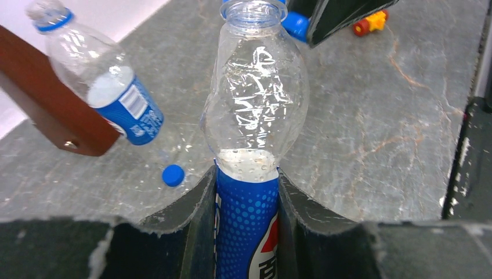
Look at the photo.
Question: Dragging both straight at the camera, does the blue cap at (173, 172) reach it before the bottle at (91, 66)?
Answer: no

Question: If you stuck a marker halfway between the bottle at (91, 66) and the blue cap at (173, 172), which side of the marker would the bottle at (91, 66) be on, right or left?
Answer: left

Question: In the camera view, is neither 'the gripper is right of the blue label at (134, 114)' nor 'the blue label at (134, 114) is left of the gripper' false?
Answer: yes

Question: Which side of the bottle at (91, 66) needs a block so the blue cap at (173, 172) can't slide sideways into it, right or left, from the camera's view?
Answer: right

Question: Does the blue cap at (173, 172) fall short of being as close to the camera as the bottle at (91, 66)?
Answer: yes

